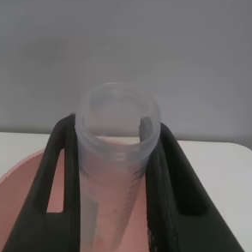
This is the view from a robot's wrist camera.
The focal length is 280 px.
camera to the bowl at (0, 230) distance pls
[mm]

172 millimetres

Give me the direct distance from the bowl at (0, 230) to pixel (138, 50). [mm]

167 millimetres

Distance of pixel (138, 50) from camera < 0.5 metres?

yes

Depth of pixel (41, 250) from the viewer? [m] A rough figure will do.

0.07 metres

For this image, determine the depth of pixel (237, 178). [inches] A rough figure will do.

11 inches

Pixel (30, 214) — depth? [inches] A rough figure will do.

3 inches

